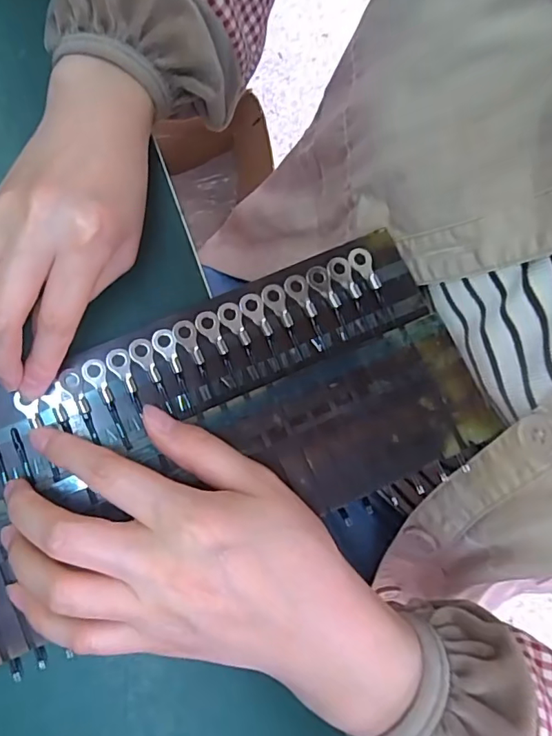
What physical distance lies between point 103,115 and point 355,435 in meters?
0.192

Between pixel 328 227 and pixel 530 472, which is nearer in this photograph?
pixel 530 472

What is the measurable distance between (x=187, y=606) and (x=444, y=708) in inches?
4.02

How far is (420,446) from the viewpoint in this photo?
0.267 metres

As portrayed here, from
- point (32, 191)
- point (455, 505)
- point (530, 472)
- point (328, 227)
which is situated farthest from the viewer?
point (328, 227)

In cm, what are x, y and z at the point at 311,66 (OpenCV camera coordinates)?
(5.5, -67.1, 116.0)

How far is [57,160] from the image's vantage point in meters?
0.200

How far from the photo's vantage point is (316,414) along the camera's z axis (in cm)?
25.7

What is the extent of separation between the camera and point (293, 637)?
209 millimetres

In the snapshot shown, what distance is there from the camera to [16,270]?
183 millimetres

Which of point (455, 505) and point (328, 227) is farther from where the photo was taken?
point (328, 227)

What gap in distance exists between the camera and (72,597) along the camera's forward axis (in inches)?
7.18

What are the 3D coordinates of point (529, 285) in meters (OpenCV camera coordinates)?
(0.099, -0.036, 0.248)

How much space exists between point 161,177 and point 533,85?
0.527 feet

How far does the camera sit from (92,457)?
20.6cm

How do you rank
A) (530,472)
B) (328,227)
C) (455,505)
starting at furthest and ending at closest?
(328,227) → (455,505) → (530,472)

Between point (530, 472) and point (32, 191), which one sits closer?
point (32, 191)

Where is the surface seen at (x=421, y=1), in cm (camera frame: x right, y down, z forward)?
(5.7, -15.9, 23.7)

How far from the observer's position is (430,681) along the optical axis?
0.221 metres

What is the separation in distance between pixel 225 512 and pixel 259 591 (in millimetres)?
32

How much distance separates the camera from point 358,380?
0.265 m

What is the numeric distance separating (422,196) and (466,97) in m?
0.045

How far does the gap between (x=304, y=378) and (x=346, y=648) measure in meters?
0.112
